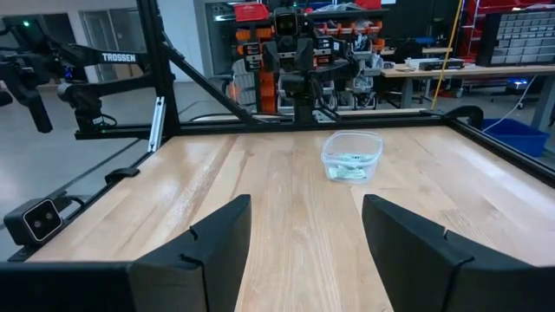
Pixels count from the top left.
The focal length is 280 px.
Prompt: is the surface at (392, 281) more distant from the lens than the surface at (501, 123)
A. Yes
B. No
Response: B.

Prompt: In this picture, how far from the camera is the surface at (443, 143)?
A. 61.2cm
B. 36.4cm
C. 21.6cm
D. 12.9cm
Response: A.

Prompt: Depth of the surface at (240, 146) from the viewer?
A. 65.6cm
B. 33.5cm
Response: A.

Prompt: Who's closer to the camera, the surface at (195, 161) or the surface at (430, 55)?
A. the surface at (430, 55)
B. the surface at (195, 161)
Response: B.

Prompt: How far does the surface at (470, 157) lie from the point of view of this shot?
A. 32.3cm
B. 53.9cm
Response: B.

